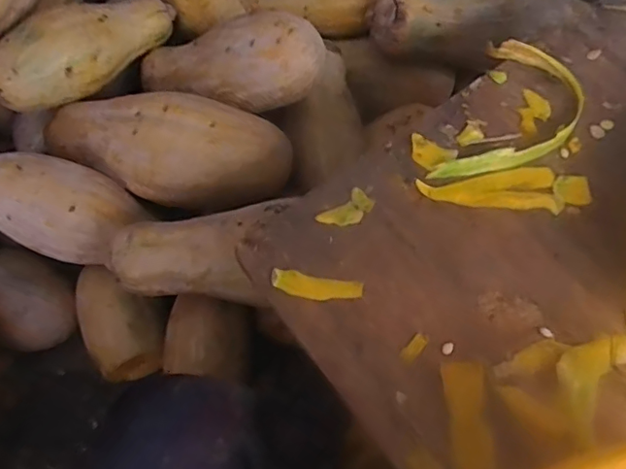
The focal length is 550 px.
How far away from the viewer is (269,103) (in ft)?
2.532

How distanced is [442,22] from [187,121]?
42.6cm

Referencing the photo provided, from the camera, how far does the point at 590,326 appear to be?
1.578 feet

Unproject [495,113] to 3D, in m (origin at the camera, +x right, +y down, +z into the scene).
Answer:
(0.196, -0.130, 0.601)

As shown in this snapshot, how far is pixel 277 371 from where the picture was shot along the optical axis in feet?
2.615

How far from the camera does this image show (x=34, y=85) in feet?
2.505

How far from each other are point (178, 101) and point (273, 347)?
36.7cm

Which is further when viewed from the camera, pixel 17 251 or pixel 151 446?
pixel 17 251

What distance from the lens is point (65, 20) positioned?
788 millimetres

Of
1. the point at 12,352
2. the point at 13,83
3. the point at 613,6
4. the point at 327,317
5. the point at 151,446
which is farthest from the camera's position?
the point at 12,352

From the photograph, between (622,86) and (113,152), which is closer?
(622,86)

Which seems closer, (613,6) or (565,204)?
(565,204)

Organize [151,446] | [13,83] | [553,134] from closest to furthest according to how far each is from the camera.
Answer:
1. [151,446]
2. [553,134]
3. [13,83]

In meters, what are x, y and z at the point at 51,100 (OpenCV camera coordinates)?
(-0.384, -0.197, 0.804)

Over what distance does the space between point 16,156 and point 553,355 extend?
69.9 centimetres

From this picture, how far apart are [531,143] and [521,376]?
0.809 feet

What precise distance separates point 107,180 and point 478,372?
55.6cm

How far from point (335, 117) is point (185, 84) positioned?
0.225 meters

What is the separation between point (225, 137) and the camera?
0.722 metres

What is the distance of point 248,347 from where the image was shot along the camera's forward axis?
770 mm

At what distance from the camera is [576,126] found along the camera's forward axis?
0.586 metres

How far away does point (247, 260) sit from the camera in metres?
0.525

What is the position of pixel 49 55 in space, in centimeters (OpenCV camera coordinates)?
(-36.6, -24.8, 76.2)
